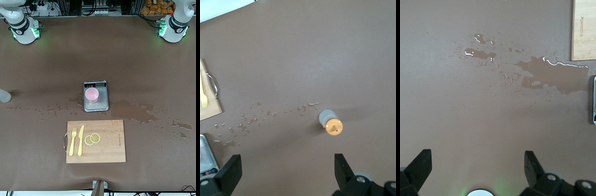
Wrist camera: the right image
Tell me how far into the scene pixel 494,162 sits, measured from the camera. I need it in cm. 69.4 cm.
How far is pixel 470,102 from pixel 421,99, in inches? 7.9 in.
